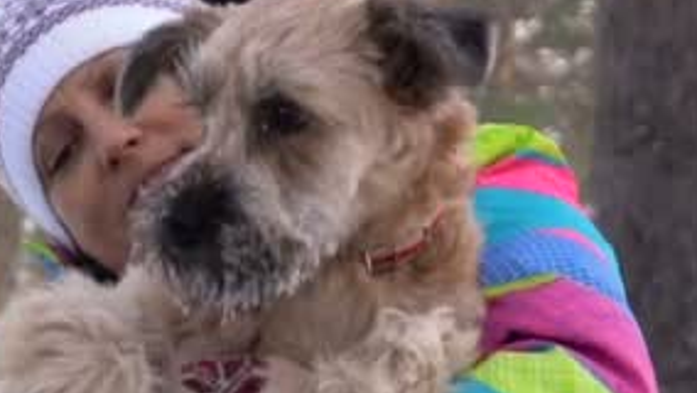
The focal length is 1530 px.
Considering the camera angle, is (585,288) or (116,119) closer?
(585,288)

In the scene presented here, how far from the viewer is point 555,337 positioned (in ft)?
7.70

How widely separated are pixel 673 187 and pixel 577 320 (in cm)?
364

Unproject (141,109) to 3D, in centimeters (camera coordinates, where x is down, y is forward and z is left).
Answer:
(-18, 305, 42)

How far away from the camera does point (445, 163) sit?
8.92 feet

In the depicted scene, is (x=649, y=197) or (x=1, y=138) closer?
(x=1, y=138)

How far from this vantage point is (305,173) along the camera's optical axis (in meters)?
2.61

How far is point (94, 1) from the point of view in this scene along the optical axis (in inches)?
134

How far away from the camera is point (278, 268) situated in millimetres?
2492

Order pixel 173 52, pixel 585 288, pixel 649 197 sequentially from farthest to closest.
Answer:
pixel 649 197 > pixel 173 52 > pixel 585 288

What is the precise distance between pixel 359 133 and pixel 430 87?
15cm

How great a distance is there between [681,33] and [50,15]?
125 inches

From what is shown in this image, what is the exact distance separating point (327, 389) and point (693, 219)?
3798mm

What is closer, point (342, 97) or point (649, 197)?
point (342, 97)

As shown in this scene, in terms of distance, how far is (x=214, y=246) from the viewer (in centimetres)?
249

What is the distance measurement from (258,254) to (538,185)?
0.59 m

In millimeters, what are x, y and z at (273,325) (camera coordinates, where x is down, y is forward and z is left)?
(219, 2587, 127)

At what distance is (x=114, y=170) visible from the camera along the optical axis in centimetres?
316

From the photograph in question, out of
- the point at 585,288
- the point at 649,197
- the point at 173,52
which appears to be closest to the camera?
the point at 585,288

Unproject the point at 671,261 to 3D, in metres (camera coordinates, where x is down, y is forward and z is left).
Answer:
(0.25, 5.84, -1.21)

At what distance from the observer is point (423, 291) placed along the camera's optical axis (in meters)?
2.58

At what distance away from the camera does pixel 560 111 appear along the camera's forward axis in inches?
414

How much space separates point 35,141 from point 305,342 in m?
1.04
